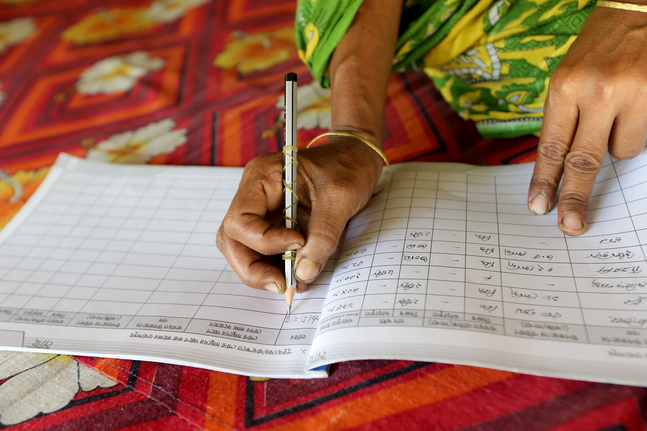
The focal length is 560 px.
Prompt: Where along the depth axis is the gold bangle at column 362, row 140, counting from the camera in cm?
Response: 45.8cm

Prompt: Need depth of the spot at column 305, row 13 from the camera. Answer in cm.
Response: 53.3cm

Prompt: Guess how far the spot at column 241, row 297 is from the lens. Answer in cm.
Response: 41.6cm

